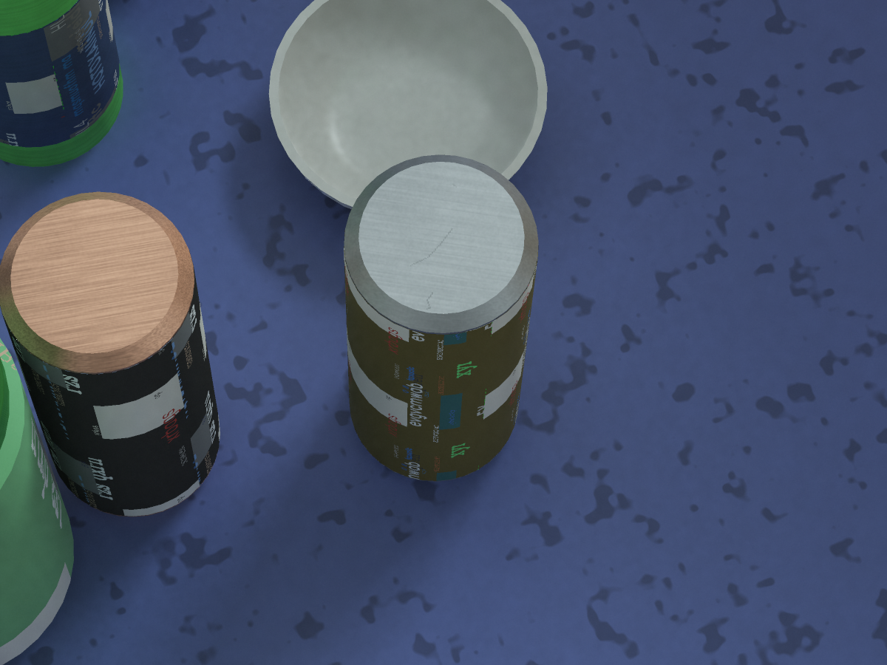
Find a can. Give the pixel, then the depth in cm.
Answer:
[113,350], 74.0 cm

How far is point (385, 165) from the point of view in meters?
0.905

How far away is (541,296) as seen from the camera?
0.893 meters

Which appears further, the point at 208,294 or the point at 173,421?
the point at 208,294

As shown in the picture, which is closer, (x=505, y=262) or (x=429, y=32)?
(x=505, y=262)

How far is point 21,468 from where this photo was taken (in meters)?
0.742

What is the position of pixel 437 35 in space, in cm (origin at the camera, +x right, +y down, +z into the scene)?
(-0.2, -9.8, 91.8)

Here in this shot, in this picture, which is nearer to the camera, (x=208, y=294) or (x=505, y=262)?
(x=505, y=262)

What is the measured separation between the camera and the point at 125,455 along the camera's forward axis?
80.5cm

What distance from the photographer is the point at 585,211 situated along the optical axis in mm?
904

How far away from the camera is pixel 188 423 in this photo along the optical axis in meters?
0.810

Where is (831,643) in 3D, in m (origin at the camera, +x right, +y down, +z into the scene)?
(0.119, 0.095, 0.853)

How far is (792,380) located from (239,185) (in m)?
0.189

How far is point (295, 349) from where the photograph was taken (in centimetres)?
88.5

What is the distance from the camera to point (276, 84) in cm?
89.0

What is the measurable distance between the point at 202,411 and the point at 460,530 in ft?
0.318

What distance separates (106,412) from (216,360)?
0.115 metres

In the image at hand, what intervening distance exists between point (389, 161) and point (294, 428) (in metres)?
0.096
